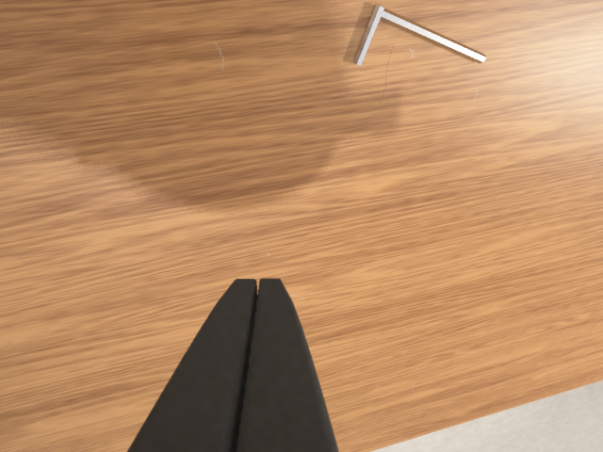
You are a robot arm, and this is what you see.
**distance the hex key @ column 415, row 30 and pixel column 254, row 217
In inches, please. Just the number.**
4.2

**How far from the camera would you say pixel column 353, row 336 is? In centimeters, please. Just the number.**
25.9

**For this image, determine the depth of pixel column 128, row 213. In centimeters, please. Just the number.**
16.4

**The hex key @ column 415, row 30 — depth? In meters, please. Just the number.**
0.145

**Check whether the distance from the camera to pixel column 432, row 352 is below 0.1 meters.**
No

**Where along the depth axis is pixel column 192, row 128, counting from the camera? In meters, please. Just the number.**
0.149

